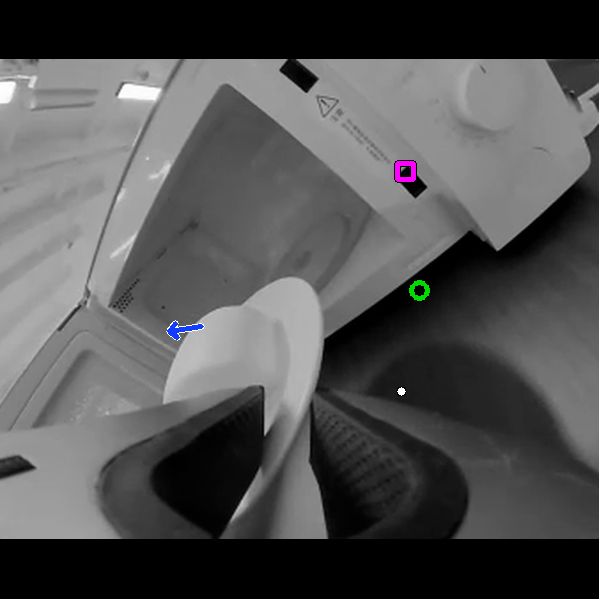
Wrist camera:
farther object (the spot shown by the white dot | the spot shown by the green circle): the spot shown by the green circle
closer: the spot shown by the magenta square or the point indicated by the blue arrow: the spot shown by the magenta square
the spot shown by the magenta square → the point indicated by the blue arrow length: 317 mm
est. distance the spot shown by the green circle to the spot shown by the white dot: 88 mm
